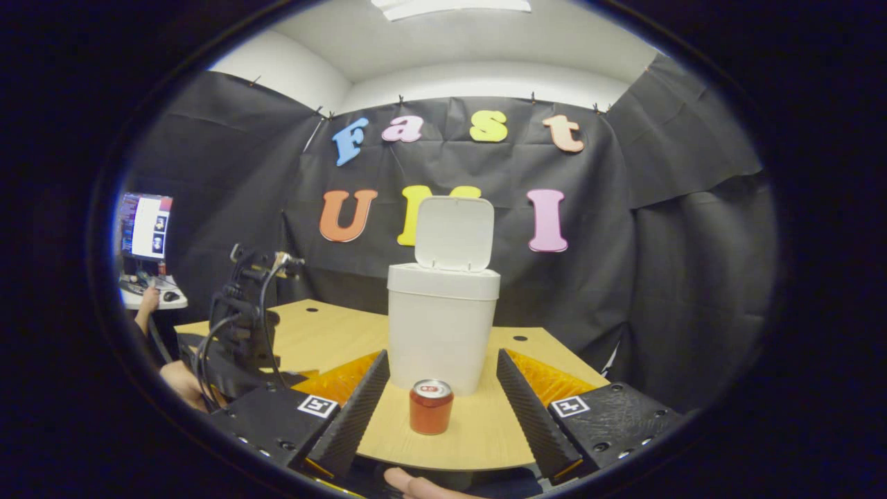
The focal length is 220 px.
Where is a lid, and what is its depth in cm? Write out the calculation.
Pixel: (454, 222)
Endpoints: (416, 230), (492, 236)
Size in the image = √((492 − 416)² + (236 − 230)²) = 76 px
Actual size ≈ 19.2 cm
Depth = focal length × actual size ÷ size in the image = 220 × 19.2 ÷ 76 = 55.6 cm
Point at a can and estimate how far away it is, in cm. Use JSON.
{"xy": [429, 394], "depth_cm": 25.7}
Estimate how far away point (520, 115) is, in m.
0.916
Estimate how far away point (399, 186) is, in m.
0.981
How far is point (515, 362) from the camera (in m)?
0.127
